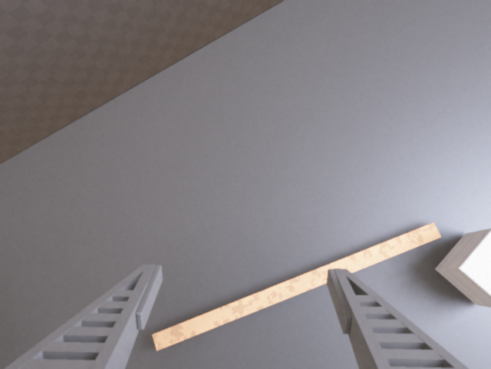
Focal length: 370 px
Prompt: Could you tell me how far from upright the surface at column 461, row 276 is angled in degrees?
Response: 1

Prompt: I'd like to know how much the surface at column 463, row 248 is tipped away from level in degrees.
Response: 90

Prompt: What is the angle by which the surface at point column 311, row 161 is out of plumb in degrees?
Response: 90

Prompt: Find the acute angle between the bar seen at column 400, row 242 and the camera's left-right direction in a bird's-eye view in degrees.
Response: 21

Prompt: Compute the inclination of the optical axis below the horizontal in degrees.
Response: 76

